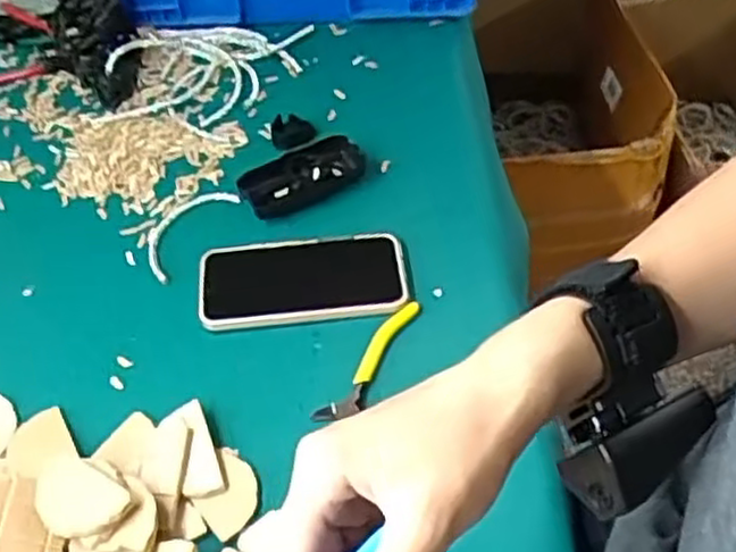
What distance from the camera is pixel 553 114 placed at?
5.471ft

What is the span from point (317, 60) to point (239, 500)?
0.48 m

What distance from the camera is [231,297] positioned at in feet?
2.08

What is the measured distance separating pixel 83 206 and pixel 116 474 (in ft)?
0.98

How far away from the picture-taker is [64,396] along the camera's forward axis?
59.7cm

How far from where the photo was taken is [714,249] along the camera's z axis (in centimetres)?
33.5

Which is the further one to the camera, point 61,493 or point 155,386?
point 155,386

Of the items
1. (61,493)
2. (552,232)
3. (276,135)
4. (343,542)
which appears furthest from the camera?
(552,232)

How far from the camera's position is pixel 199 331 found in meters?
0.63

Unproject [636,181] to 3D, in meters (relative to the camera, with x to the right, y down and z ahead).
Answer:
(0.386, -0.136, 1.177)

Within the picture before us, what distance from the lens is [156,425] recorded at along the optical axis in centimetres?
56.9

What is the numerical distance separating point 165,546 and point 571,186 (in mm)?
823

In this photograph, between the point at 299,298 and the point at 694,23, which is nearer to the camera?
the point at 299,298

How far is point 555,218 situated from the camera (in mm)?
1173

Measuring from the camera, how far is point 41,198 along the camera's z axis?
732 millimetres

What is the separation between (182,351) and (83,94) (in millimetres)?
343

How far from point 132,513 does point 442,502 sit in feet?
0.95

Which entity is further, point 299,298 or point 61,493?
point 299,298

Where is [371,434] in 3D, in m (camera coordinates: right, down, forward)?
(0.001, 0.058, 0.296)

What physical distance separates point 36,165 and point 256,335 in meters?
0.30

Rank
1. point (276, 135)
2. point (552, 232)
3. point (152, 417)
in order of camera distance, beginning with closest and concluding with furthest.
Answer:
1. point (152, 417)
2. point (276, 135)
3. point (552, 232)

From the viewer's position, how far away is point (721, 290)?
334mm

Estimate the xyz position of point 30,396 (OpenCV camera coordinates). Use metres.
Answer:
(-0.253, 0.091, 0.600)
